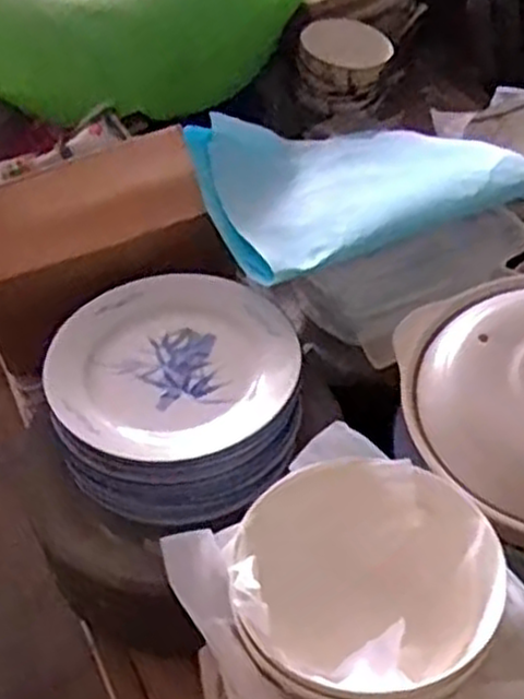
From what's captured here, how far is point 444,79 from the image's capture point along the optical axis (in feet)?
4.241

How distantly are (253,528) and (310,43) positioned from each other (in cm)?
76.6

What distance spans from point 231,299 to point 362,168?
19.4cm

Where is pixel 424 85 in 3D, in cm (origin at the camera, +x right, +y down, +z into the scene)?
(24.2, -39.3, 128.0)

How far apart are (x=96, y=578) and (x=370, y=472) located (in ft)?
0.947

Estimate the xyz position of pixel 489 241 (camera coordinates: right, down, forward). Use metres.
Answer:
(0.209, -0.098, 0.780)

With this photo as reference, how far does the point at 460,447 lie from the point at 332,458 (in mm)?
113

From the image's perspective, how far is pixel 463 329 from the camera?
65.0 cm

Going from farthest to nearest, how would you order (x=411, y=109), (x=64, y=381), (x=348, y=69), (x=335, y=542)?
(x=411, y=109)
(x=348, y=69)
(x=64, y=381)
(x=335, y=542)

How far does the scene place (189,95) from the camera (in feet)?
3.881

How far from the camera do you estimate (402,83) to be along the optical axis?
1265 mm

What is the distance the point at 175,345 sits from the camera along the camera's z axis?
2.301 ft

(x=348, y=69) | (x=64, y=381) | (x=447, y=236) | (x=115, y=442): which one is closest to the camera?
(x=115, y=442)

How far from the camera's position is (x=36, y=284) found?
751 millimetres

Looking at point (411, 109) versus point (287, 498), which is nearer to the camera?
point (287, 498)

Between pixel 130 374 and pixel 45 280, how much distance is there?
0.142 meters

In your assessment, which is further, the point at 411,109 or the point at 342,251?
the point at 411,109

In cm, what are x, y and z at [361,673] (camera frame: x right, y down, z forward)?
(5.0, 16.4, 41.8)

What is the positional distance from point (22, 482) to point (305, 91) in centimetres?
117.8

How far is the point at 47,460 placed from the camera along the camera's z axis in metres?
1.879

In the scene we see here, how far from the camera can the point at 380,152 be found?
0.830 meters

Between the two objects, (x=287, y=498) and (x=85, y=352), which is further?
(x=85, y=352)

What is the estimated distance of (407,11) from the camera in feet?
4.089
